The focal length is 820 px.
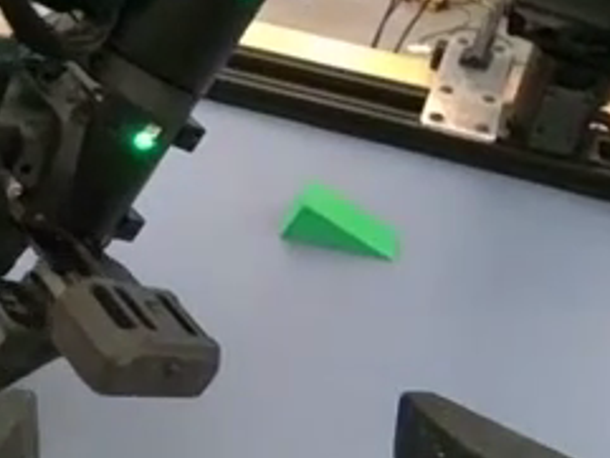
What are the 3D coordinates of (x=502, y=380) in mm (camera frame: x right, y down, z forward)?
(91, 73, 411)

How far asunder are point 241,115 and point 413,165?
12.5cm

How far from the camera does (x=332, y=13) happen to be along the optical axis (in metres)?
3.146

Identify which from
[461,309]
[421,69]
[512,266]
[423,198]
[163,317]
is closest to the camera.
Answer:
[163,317]

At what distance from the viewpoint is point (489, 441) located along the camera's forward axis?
9.1cm

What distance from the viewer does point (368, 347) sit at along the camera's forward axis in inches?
16.15

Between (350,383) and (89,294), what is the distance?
174mm

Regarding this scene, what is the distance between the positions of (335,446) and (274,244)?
14.7cm

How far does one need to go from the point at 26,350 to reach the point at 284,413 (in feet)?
0.408

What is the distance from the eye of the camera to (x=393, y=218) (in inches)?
20.34

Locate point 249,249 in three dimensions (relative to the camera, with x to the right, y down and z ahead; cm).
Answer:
(-3.2, 1.2, 46.2)

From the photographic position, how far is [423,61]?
714 millimetres

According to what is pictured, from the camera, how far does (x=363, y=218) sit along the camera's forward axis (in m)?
0.489

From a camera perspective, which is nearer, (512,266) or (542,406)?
(542,406)

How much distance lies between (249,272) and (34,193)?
0.660 ft

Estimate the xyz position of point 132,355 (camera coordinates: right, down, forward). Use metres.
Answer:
(-0.050, 0.037, 0.232)

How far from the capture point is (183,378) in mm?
253

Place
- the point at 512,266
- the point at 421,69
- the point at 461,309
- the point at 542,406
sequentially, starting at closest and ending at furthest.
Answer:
the point at 542,406
the point at 461,309
the point at 512,266
the point at 421,69

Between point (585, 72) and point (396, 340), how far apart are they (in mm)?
252

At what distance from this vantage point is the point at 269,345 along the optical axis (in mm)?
397

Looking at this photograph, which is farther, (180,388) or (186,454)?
(186,454)

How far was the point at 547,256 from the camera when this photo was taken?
51.2cm

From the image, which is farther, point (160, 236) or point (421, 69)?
point (421, 69)
